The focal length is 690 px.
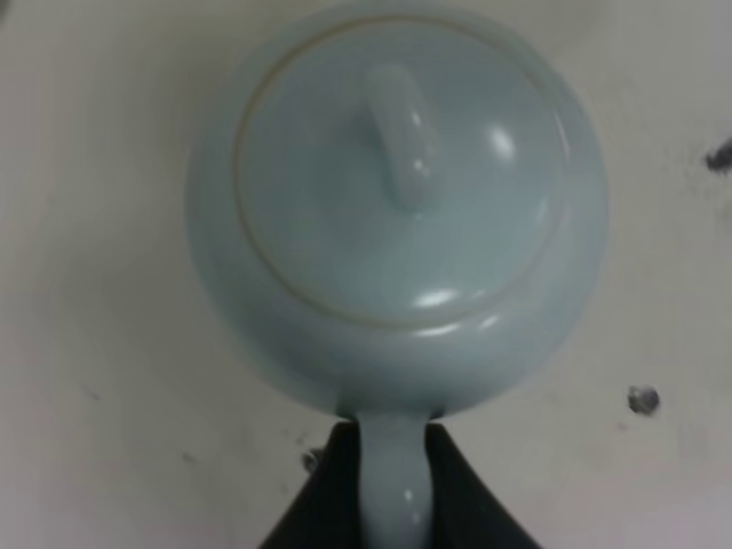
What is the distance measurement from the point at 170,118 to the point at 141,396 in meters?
0.10

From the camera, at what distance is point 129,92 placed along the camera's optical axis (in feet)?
0.88

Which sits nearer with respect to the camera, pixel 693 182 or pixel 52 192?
pixel 693 182

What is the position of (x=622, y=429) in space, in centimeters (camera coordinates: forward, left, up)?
(22.8, -8.3, -5.1)

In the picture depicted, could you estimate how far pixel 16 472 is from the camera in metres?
0.27

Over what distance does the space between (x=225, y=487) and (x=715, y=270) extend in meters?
0.18

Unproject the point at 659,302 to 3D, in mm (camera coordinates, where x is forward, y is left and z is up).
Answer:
(226, -94, -10)

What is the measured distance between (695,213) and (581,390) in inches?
2.67

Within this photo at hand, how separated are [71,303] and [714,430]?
23.1 cm

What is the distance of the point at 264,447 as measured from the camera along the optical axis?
0.812 ft

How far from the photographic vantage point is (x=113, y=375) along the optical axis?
0.861ft

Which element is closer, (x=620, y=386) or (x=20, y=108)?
(x=620, y=386)

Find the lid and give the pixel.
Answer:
(395,173)

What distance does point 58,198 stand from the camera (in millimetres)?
272

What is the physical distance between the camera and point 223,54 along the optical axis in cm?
26.3

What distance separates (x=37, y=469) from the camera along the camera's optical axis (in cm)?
26.5

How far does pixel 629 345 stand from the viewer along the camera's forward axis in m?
0.23
